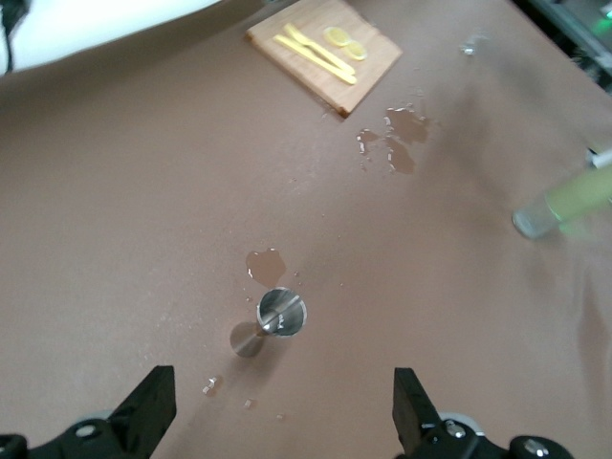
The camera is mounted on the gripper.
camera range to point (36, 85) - 468 mm
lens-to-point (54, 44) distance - 462 mm
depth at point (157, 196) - 471 mm
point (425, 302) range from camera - 583 mm
